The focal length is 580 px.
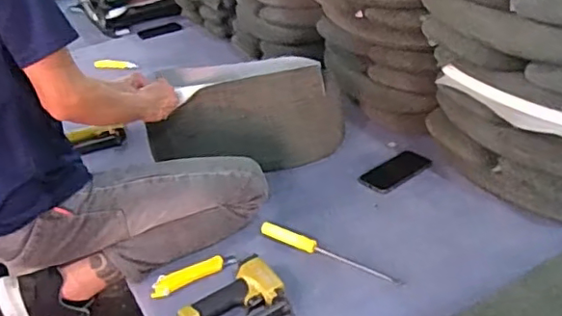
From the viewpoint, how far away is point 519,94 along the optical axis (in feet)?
3.255

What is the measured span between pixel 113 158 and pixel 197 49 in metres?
0.785

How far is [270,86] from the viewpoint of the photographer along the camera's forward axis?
4.180ft

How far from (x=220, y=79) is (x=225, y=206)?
330 mm

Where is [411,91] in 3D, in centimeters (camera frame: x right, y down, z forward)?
(30.3, -15.6, 133.1)

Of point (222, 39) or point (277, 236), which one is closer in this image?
point (277, 236)

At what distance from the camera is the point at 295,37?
1.655 m

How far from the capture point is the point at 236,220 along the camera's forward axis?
1127 millimetres

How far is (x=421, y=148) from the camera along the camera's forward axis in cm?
134.5

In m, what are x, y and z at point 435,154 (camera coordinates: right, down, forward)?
(0.356, -0.008, 1.317)

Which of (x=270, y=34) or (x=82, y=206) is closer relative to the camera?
(x=82, y=206)

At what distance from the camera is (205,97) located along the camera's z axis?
50.66 inches

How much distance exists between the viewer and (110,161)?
144.6cm

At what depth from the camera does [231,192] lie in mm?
1098

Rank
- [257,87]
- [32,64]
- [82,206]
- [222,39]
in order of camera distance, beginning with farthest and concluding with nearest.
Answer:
[222,39]
[257,87]
[82,206]
[32,64]

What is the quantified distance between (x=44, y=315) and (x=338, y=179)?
2.089ft

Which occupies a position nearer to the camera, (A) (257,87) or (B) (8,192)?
(B) (8,192)

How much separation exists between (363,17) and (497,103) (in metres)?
0.457

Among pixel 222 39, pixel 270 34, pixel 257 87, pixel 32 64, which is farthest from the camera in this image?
pixel 222 39

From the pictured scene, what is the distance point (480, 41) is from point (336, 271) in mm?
482

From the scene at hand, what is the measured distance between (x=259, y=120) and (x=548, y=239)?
644 millimetres

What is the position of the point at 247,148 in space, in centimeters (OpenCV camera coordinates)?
(-7.7, -2.1, 133.5)

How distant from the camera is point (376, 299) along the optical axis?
3.161 feet
